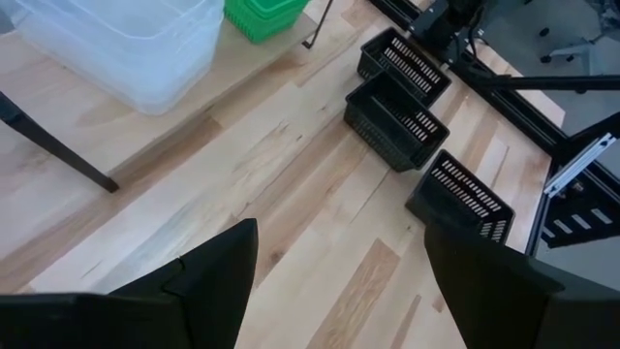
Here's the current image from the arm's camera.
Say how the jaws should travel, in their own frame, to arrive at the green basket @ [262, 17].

0.079 metres left; 0.114 metres up; 0.366 metres forward

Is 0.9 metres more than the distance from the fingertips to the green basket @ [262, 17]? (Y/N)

Y

